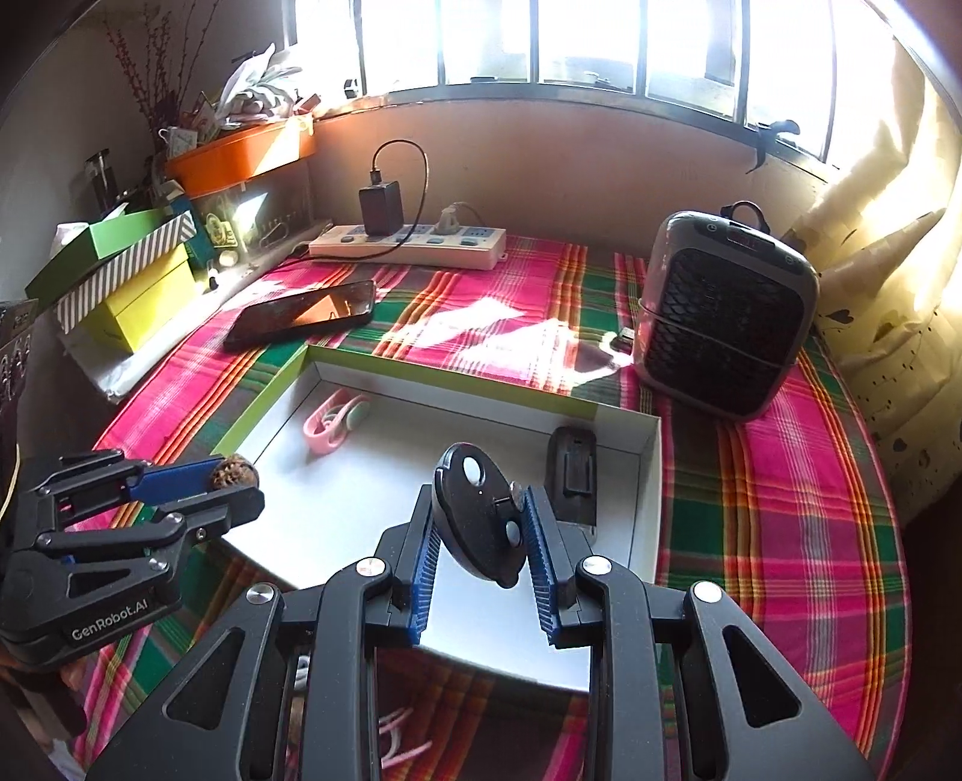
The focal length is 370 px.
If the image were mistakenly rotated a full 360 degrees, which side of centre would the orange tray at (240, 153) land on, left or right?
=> left
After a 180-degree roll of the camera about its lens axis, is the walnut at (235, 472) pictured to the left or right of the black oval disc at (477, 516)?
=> right
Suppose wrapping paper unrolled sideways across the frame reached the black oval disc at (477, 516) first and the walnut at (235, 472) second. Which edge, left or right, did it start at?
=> right
